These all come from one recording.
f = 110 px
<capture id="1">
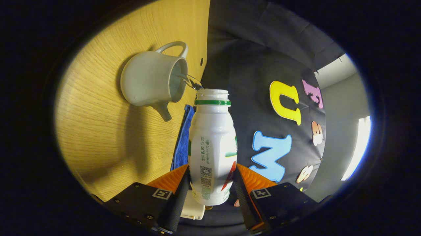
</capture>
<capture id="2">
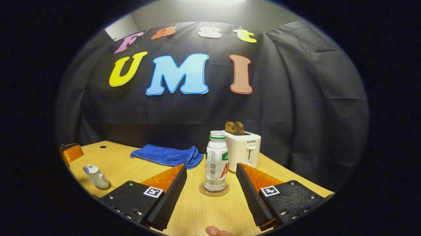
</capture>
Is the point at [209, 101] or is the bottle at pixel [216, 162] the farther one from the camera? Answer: the point at [209, 101]
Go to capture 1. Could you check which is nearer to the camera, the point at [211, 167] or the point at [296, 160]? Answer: the point at [211, 167]
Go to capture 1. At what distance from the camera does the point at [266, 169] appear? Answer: 475 millimetres
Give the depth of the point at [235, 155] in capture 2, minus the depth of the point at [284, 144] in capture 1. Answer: -155 millimetres
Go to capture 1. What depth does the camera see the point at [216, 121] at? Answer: 93 millimetres
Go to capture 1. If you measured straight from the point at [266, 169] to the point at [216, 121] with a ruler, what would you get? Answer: 586 millimetres
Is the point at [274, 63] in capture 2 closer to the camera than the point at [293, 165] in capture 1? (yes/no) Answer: no
